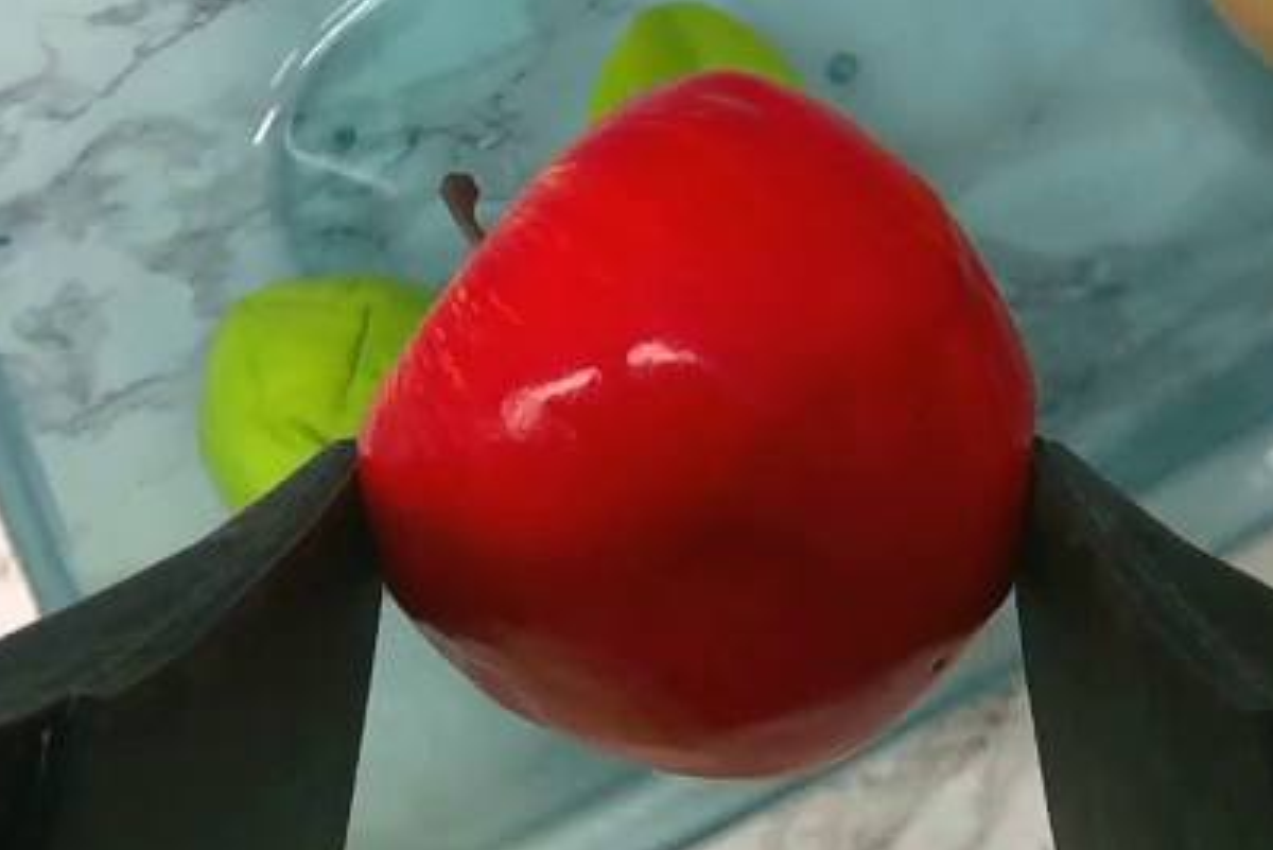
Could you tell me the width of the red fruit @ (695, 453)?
65 mm

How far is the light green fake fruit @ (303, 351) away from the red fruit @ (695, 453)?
159 mm

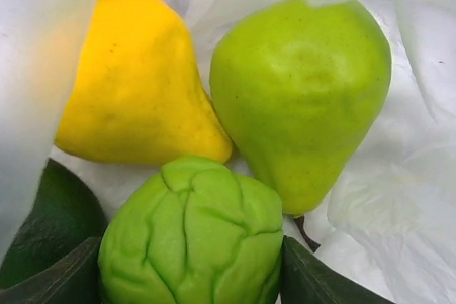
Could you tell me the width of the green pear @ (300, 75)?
67 mm

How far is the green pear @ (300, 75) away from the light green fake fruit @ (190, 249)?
70 mm

